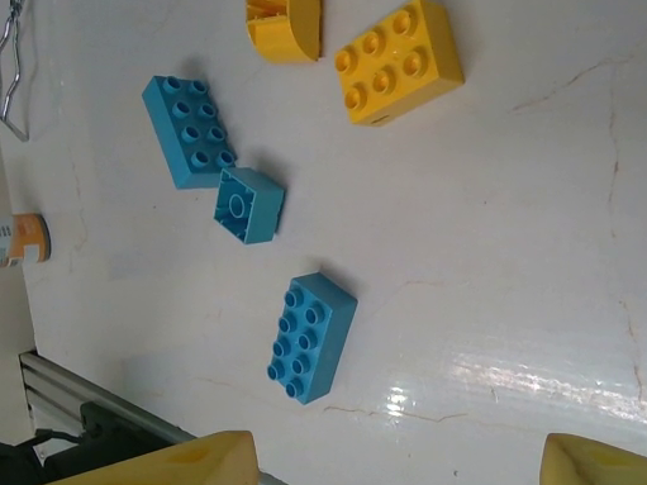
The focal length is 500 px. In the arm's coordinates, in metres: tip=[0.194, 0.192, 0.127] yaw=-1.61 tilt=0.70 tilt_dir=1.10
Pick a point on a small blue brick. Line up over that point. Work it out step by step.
Small blue brick: at (250, 205)
Where the gripper would land: (589, 322)
Gap right in the image ≈ -0.176 m
Gap up in the image ≈ 0.038 m
Image right, in the arm's axes = (cos(yaw), sin(yaw)) = (cos(-1.61), sin(-1.61)) = (-0.039, -0.999)
Image up, in the arm's axes = (-sin(yaw), cos(yaw)) = (0.999, -0.039)
Move = gap right × image right + gap up × image up = -0.176 × (-0.039, -0.999) + 0.038 × (0.999, -0.039) = (0.045, 0.174) m
New position = tip + move = (0.194, 0.192) + (0.045, 0.174) = (0.239, 0.366) m
Distance to move = √(0.045² + 0.174²) = 0.180 m
Lined up to begin with (within 0.02 m)? 0.180 ≥ 0.02, so no
